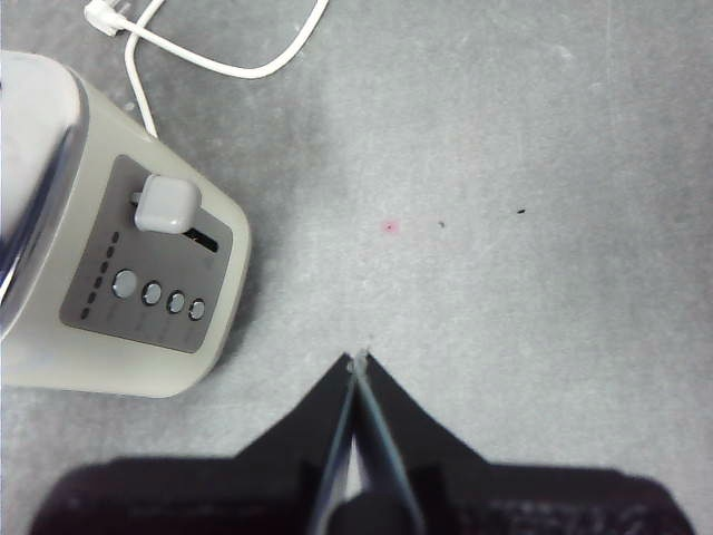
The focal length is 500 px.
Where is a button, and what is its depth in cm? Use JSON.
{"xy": [125, 281], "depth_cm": 24.5}
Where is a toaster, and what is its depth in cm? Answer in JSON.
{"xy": [125, 251], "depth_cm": 24.3}
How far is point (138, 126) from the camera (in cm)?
26.2
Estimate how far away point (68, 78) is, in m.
0.225
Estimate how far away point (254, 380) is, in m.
0.346
